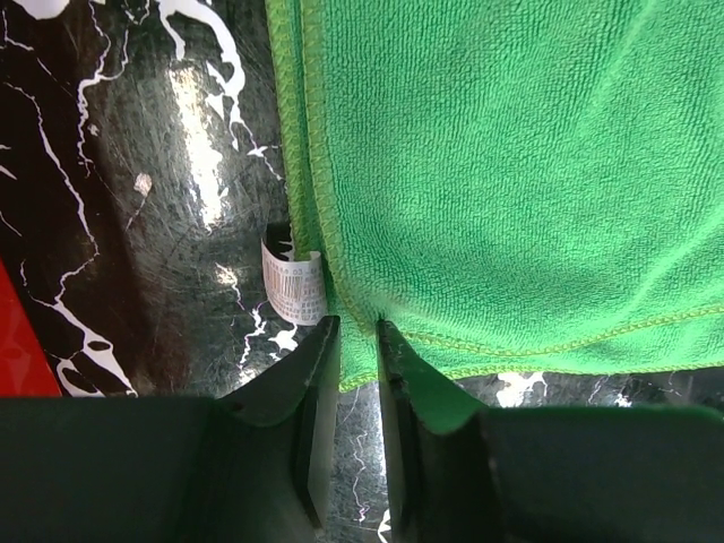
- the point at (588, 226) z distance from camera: 14.2 cm
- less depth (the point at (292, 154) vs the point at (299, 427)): the point at (299, 427)
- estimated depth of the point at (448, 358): 16.6 cm
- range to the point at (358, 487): 21.2 cm
